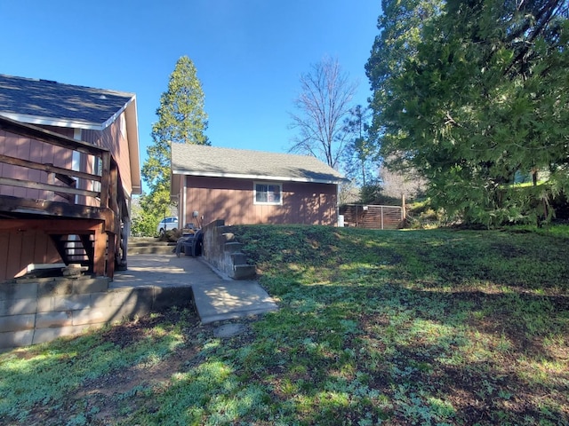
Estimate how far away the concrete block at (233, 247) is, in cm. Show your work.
Edges: (223, 247), (242, 247)
Physical size ≈ 35.5 cm
Size in pixels = 242 − 223 = 19 px
Focal length ≈ 300 px
Depth = focal length × physical size ÷ size in pixels = 300 × 35.5 ÷ 19 = 560.5 cm
